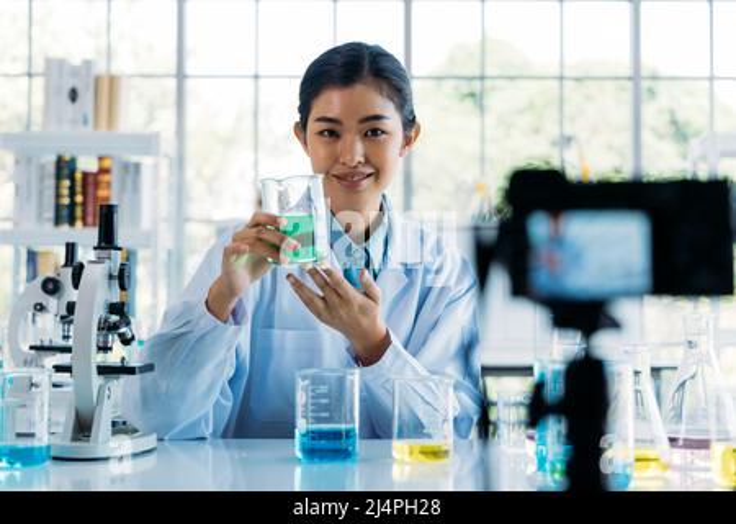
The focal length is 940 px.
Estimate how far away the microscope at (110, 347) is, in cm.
130.5
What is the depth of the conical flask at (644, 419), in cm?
113.5
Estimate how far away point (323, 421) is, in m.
1.236
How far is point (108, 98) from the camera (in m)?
3.973
